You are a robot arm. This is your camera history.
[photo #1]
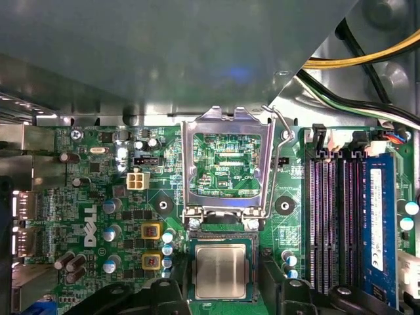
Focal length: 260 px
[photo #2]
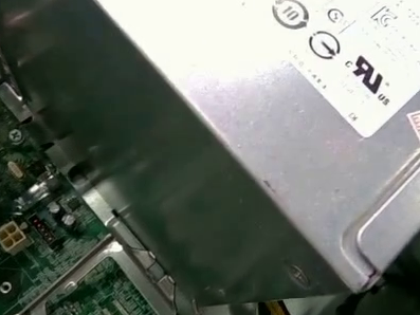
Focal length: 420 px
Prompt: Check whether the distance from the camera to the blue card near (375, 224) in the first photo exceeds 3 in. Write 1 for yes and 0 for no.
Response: 1

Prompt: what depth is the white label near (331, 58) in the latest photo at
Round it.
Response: That's 3 in.

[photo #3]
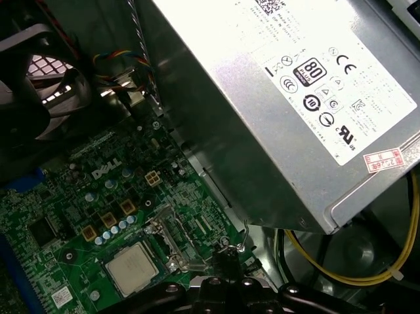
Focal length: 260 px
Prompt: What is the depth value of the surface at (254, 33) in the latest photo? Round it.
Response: Maybe 4 in.

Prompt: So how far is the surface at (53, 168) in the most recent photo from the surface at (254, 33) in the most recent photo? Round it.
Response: ~8 in

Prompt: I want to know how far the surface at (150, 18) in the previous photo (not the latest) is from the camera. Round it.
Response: 3 in, roughly.

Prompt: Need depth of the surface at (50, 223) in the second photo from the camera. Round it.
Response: Its depth is about 7 in.

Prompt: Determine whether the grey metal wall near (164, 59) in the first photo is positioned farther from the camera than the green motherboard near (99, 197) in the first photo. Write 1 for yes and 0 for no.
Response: 0

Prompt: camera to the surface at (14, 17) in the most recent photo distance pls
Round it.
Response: The depth is 4 in.

